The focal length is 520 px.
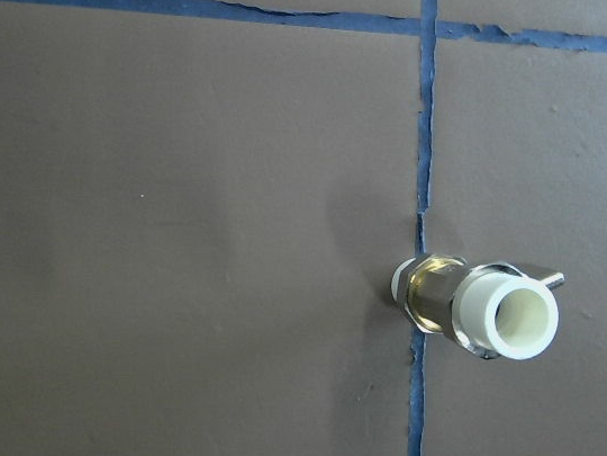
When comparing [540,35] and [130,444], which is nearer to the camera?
[130,444]

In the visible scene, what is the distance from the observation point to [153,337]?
0.277m

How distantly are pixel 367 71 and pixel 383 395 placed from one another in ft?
0.604

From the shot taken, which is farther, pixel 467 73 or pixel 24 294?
pixel 467 73

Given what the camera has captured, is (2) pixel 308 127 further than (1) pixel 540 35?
No

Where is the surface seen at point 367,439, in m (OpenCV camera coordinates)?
(0.036, 0.121, 0.298)

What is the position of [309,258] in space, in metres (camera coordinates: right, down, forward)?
(0.003, 0.017, 0.291)

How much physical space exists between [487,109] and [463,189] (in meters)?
0.049

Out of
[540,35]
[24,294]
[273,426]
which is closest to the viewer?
[24,294]

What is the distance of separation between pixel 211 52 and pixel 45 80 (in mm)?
86

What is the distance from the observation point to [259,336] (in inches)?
11.28

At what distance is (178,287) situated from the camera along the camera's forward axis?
0.914 feet

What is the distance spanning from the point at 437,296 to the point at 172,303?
0.137m

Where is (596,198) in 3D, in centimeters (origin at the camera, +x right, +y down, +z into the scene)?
(18.0, -1.8, 32.2)

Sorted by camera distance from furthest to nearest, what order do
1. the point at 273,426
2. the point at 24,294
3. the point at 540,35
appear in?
the point at 540,35 → the point at 273,426 → the point at 24,294

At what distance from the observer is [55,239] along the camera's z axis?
26.8 cm

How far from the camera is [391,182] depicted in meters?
0.298

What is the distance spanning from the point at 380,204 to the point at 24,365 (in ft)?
0.678

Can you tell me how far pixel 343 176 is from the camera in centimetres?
29.3

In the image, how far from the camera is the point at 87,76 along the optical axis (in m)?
0.269

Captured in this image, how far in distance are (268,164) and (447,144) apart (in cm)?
10.6

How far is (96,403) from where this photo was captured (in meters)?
0.272

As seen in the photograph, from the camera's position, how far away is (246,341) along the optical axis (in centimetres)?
28.5
